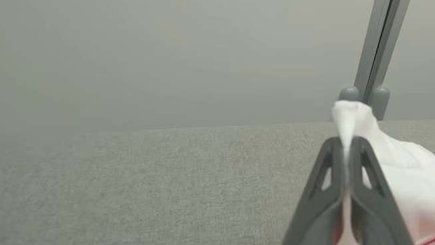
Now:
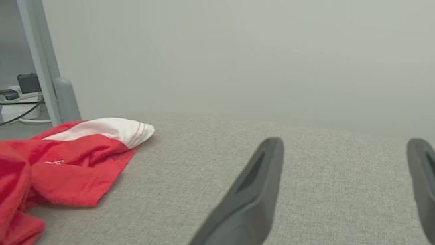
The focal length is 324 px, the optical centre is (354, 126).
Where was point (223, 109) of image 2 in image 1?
[0, 95]
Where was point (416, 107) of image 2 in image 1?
[289, 59]
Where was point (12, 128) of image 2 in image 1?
out of view
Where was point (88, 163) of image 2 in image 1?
out of view
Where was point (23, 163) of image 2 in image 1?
out of view
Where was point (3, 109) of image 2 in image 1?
out of view
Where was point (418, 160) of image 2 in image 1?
moved
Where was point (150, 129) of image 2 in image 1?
out of view
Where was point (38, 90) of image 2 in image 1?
out of view
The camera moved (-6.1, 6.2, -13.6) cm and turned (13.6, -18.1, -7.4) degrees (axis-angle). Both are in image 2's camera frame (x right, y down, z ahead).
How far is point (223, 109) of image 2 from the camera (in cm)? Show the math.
Same point in image 1: (0, 95)
Lens distortion: too large to triangulate
Estimated depth: about 75.2 cm
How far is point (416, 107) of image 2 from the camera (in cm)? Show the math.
Same point in image 1: (289, 59)
Lens distortion: small
With the camera's turn undone = (289, 59) rotated by (-13.6, 18.1, 7.4) degrees = (397, 137)
Shift in y = 137 - 107 = 30 px
Pixels from centre = 137 - 126 = 11 px
Depth = (focal length * move down - pixels from centre * move ahead) / shift = (324 * 6.2 - 11 * (-13.6)) / 30 = (2008.8 - (-149.6)) / 30 = 2158.4 / 30 = 71.9 cm
